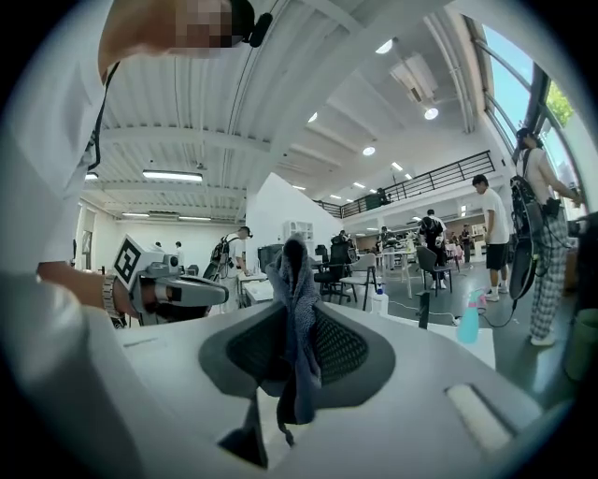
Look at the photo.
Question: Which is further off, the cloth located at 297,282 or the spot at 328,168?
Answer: the spot at 328,168

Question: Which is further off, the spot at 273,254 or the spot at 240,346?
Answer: the spot at 273,254

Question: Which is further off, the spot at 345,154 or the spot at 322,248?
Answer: the spot at 345,154

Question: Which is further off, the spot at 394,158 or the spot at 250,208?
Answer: the spot at 394,158

